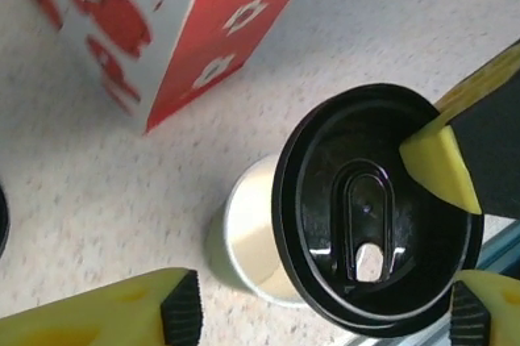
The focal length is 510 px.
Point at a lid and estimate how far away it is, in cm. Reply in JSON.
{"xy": [375, 207], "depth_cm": 19.9}
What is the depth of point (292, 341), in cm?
37.8
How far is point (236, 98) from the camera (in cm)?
42.7
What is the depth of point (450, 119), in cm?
18.0
